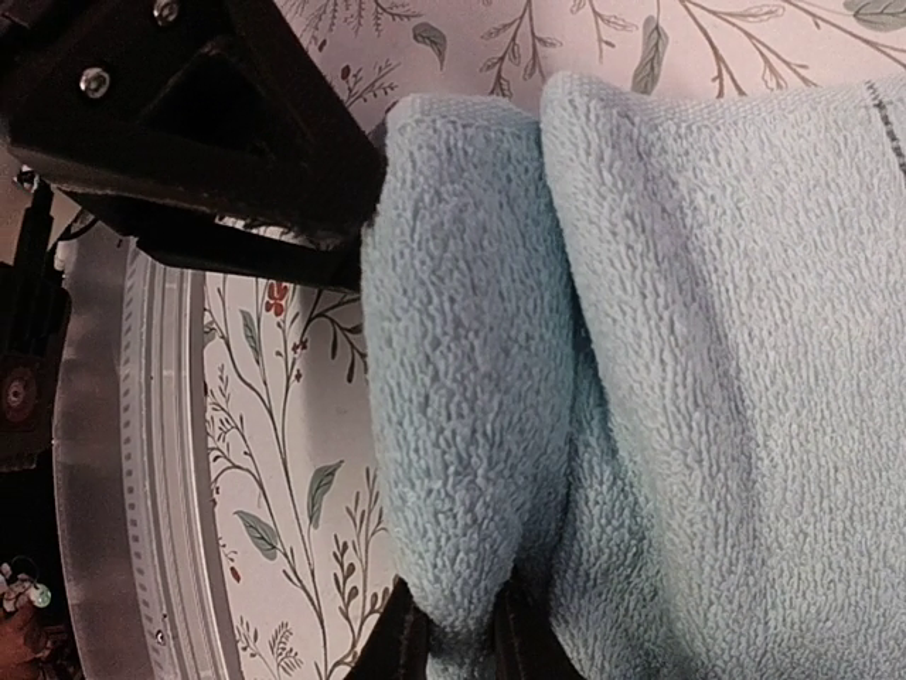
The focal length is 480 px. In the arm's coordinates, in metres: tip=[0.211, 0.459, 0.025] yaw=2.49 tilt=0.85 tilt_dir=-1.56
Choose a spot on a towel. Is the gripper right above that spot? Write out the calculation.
Towel: at (674, 442)
Where the gripper would land: (461, 583)
Error right in the image ≈ 0.043 m
Error up in the image ≈ 0.029 m
Image right, in the arm's axes = (cos(yaw), sin(yaw)) = (cos(2.49), sin(2.49)) = (-0.795, 0.606)
Image up, in the arm's axes = (-sin(yaw), cos(yaw)) = (-0.606, -0.795)
Move = error right × image right + error up × image up = 0.043 × (-0.795, 0.606) + 0.029 × (-0.606, -0.795) = (-0.052, 0.003) m
Goal = tip + move = (0.211, 0.459) + (-0.052, 0.003) = (0.159, 0.462) m
Length of the move = √((-0.052)² + 0.003²) = 0.052 m
Lined up (within 0.02 m)? 0.052 ≥ 0.02, so no
